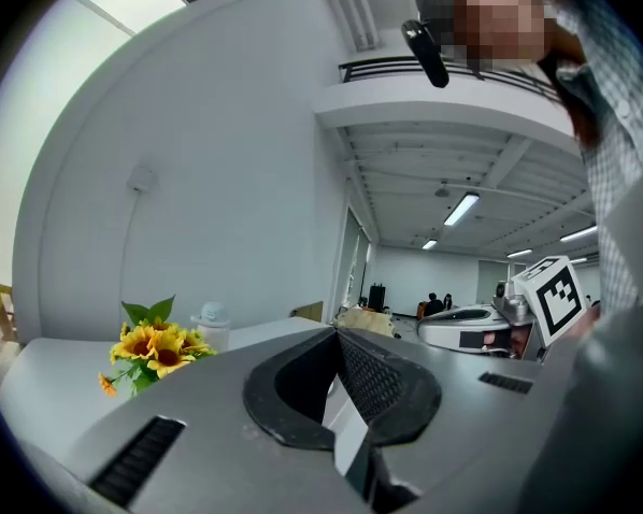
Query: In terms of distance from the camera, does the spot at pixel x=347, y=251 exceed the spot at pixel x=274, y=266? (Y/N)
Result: Y
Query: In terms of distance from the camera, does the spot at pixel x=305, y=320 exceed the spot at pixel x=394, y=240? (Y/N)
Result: N
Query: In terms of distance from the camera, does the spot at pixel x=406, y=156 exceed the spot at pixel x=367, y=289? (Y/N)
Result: N
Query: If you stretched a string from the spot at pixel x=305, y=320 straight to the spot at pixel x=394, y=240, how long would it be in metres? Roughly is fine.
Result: 4.4 m
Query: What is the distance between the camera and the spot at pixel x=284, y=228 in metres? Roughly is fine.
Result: 1.0 m
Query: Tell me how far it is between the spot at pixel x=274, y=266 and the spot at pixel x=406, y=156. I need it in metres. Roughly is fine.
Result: 1.9 m
